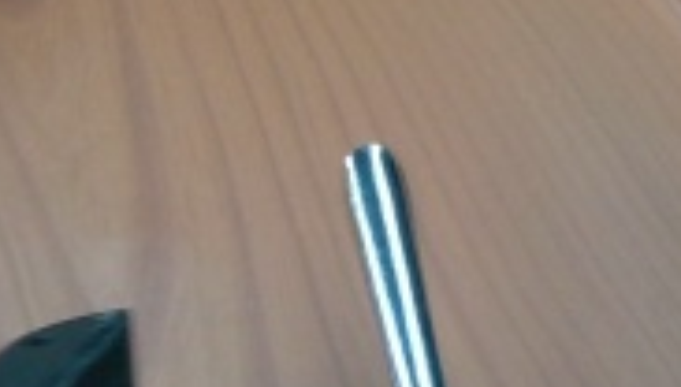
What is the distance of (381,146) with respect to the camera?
0.17 metres

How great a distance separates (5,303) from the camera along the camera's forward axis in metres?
0.17

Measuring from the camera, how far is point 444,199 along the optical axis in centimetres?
16.4

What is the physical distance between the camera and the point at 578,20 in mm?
184

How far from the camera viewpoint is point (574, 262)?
153mm

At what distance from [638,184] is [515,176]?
25 millimetres

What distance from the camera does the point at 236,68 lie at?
0.19 meters

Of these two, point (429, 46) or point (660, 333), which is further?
point (429, 46)

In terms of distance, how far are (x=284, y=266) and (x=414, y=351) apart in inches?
1.26

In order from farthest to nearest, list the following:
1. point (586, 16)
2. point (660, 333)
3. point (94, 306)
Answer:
1. point (586, 16)
2. point (94, 306)
3. point (660, 333)

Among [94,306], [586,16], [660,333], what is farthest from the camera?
[586,16]

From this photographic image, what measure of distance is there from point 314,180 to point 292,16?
46mm

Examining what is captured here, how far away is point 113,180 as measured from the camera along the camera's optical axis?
179 mm

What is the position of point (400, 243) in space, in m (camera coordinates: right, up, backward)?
(0.012, -0.010, -0.160)

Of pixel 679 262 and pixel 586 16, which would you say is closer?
pixel 679 262

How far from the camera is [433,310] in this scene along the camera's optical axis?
0.499 ft

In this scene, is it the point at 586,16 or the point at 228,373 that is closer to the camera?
the point at 228,373

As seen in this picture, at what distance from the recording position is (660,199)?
0.16 m

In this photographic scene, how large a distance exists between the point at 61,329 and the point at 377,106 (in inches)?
4.11

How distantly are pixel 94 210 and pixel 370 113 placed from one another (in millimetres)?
61

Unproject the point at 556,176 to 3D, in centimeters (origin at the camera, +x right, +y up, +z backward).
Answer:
(4.4, 0.3, -16.3)

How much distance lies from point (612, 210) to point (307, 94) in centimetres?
7.1

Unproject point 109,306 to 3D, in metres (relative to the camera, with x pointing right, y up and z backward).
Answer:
(-0.045, -0.023, -0.163)
